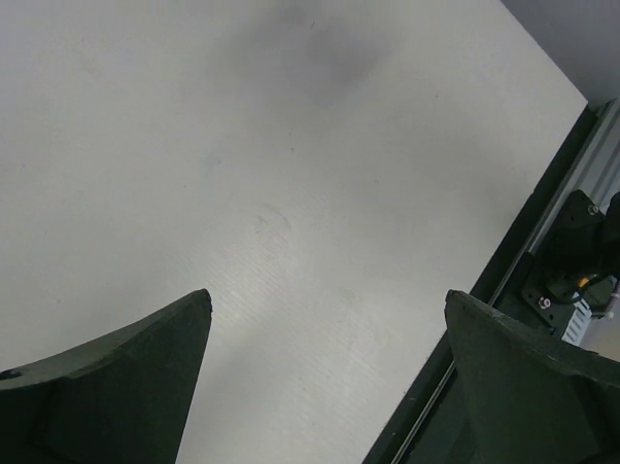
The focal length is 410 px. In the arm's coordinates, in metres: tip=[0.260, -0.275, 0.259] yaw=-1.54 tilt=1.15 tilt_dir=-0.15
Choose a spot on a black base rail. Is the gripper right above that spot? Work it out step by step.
Black base rail: at (414, 413)
Where the gripper would land: (234, 328)
Offset right in the image ≈ 0.192 m
Offset up in the image ≈ -0.083 m
Image right, in the arm's axes = (cos(yaw), sin(yaw)) = (cos(-1.54), sin(-1.54)) = (0.031, -1.000)
Image up, in the arm's axes = (-sin(yaw), cos(yaw)) = (1.000, 0.031)
Move = offset right × image right + offset up × image up = 0.192 × (0.031, -1.000) + (-0.083) × (1.000, 0.031) = (-0.077, -0.195) m
New position = tip + move = (0.260, -0.275) + (-0.077, -0.195) = (0.183, -0.470) m
Length of the move = √((-0.077)² + (-0.195)²) = 0.210 m
Lined up (within 0.02 m)? 0.210 ≥ 0.02, so no
